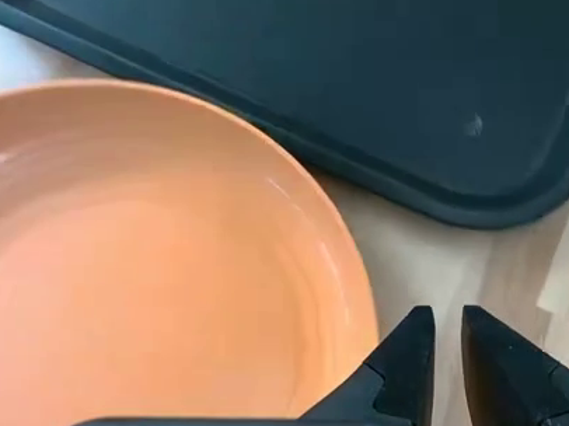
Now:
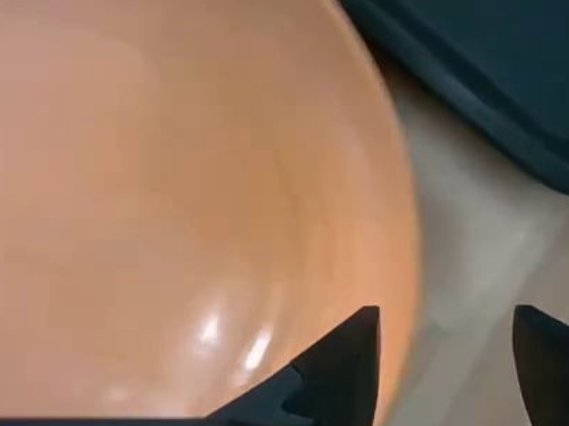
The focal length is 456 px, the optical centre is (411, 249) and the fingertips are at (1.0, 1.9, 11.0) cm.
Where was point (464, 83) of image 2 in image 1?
[380, 173]
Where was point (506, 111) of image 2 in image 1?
[418, 184]
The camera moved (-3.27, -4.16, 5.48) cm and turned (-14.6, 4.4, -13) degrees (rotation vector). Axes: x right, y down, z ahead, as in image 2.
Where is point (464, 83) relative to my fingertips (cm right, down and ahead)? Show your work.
In image 1: (380, 173)
Lens distortion: small
Without the rotation = (380, 173) rotated by (14.6, -4.4, 13) degrees = (374, 35)
Disparity in x = 374 - 464 = -90 px
Pixels from centre = 374 - 411 = -37 px
Depth = (focal length * move right - pixels from centre * move ahead) / disparity = (456 * (-3.27) - (-37) * 5.48) / (-90) = (-1491.12 - (-202.76)) / (-90) = -1288.36 / (-90) = 14.3 cm
Right of the camera = (x - centre x) * depth / focal length = (464 - 411) * 14.3 / 456 = 1.7 cm
Down from the camera = (y - centre y) * depth / focal length = (83 - 249) * 14.3 / 456 = -5.2 cm
Offset = (right, down, depth) - fingertips = (1.7, -5.2, 14.3) - (1.0, 1.9, 11.0) = (0.7, -7.1, 3.3) cm
Between the fingers? no
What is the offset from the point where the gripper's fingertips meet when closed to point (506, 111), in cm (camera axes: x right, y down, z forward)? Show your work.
In image 1: (418, 184)
Lens distortion: small
Without the rotation = (418, 184) rotated by (14.6, -4.4, 13) degrees = (412, 59)
Disparity in x = 412 - 506 = -94 px
Pixels from centre = 412 - 411 = 1 px
Depth = (focal length * move right - pixels from centre * move ahead) / disparity = (456 * (-3.27) - 1 * 5.48) / (-94) = (-1491.12 - 5.48) / (-94) = -1496.6 / (-94) = 15.9 cm
Right of the camera = (x - centre x) * depth / focal length = (506 - 411) * 15.9 / 456 = 3.3 cm
Down from the camera = (y - centre y) * depth / focal length = (111 - 249) * 15.9 / 456 = -4.8 cm
Offset = (right, down, depth) - fingertips = (3.3, -4.8, 15.9) - (1.0, 1.9, 11.0) = (2.3, -6.7, 4.9) cm
Between the fingers? no
